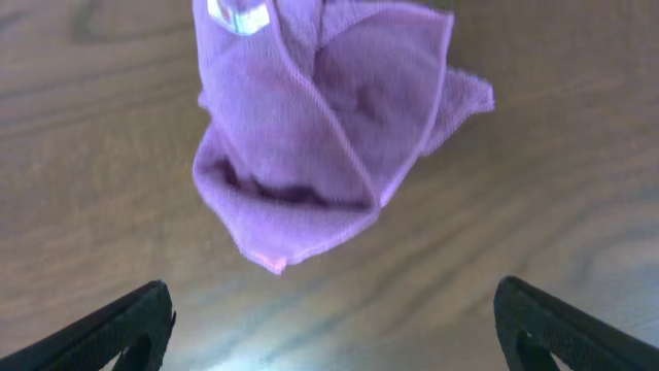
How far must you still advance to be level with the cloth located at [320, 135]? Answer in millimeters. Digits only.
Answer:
98
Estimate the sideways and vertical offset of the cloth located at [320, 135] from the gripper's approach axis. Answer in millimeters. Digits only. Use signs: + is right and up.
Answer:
-4, 22
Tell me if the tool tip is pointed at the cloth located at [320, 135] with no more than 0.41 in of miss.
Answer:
no
